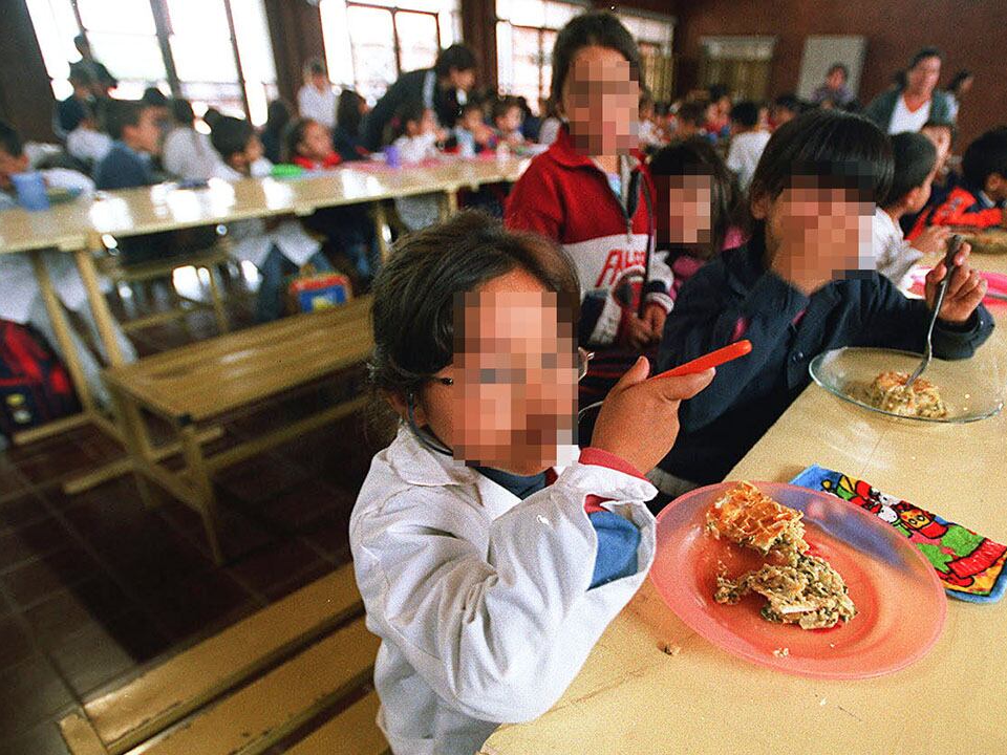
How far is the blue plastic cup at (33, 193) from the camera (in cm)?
269.3
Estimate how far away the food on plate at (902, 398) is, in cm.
116.1
